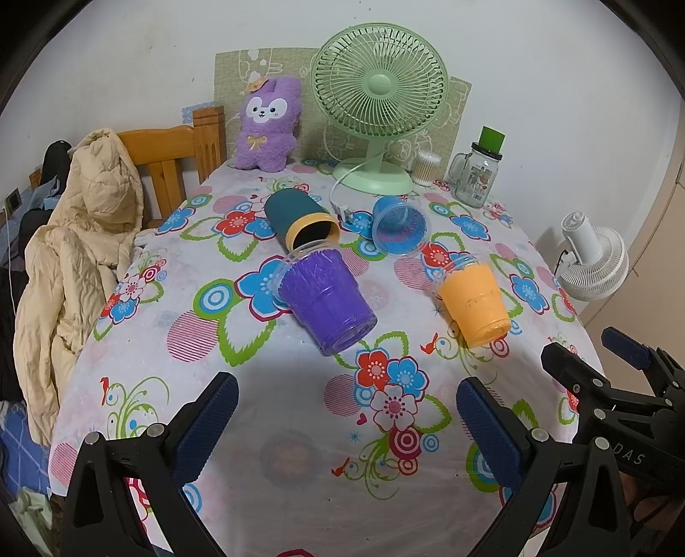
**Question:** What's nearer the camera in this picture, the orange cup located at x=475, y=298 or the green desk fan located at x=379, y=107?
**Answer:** Comparing the orange cup located at x=475, y=298 and the green desk fan located at x=379, y=107, the smaller distance from the camera belongs to the orange cup.

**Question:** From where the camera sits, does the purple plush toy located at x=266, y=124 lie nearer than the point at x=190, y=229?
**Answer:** No.

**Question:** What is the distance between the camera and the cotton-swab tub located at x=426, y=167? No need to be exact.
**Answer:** Seen from the camera, the cotton-swab tub located at x=426, y=167 lies at a depth of 52 centimetres.

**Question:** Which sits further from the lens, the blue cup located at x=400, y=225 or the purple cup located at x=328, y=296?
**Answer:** Checking the purple cup located at x=328, y=296 against the blue cup located at x=400, y=225, the farther from the camera turns out to be the blue cup.

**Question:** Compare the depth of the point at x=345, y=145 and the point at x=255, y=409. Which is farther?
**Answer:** Of the point at x=345, y=145 and the point at x=255, y=409, the more distant from the viewpoint is the point at x=345, y=145.

